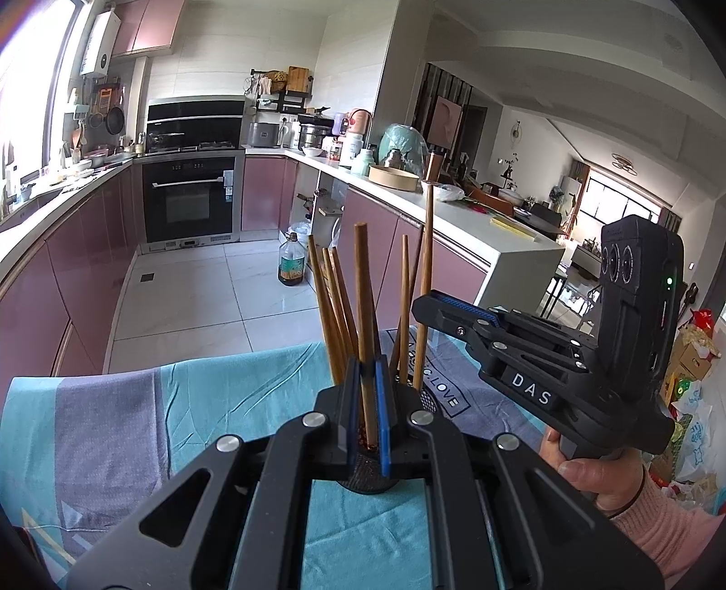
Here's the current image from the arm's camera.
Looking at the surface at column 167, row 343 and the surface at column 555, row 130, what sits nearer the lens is the surface at column 167, row 343.
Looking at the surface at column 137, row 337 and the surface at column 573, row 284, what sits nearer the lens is the surface at column 137, row 337.
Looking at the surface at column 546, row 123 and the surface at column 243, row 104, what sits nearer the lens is the surface at column 243, row 104.
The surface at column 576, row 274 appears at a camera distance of 348 cm.
